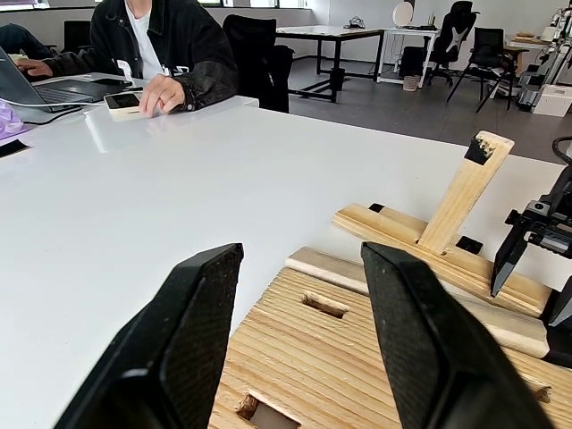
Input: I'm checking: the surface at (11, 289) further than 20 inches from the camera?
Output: Nope
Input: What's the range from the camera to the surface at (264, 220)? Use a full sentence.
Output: The surface at (264, 220) is at a depth of 13.7 inches.
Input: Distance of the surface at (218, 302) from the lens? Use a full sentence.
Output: Measured from the camera, the surface at (218, 302) is 3.0 inches away.
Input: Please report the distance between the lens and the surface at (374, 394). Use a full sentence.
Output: Seen from the camera, the surface at (374, 394) lies at a depth of 6.6 inches.
